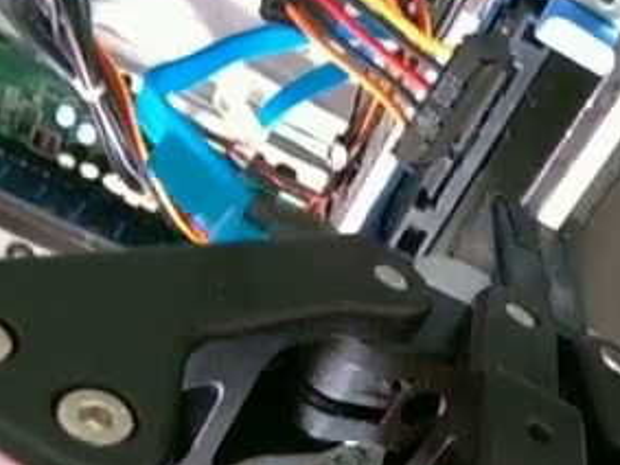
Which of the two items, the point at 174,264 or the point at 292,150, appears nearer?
the point at 174,264

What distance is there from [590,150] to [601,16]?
29 mm

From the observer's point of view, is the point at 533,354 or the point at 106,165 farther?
the point at 106,165

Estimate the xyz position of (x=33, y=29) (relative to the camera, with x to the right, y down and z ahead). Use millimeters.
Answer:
(-79, -58, 274)

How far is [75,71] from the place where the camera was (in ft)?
0.942

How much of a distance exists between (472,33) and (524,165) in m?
0.033

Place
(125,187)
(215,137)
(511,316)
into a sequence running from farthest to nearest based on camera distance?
(125,187) > (215,137) > (511,316)

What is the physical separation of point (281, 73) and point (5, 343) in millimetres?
277

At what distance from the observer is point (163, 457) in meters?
0.076

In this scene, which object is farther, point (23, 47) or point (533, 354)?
point (23, 47)

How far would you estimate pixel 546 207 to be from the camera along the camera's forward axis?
19.5 centimetres

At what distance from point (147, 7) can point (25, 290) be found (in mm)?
279

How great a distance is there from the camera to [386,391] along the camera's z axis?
0.377 feet

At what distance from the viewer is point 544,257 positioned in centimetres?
14.7

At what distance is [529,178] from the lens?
0.196 m

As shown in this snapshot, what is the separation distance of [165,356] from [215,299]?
0.013 m

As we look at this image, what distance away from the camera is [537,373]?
110 mm

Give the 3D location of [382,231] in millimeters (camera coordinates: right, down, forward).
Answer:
(18, 0, 212)

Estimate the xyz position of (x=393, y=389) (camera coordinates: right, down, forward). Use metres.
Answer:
(0.011, 0.021, 0.115)

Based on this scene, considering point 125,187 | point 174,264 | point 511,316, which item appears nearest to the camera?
point 174,264

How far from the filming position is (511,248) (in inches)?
5.70

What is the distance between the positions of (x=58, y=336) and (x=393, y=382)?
4.8 centimetres

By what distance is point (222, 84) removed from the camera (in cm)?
35.1
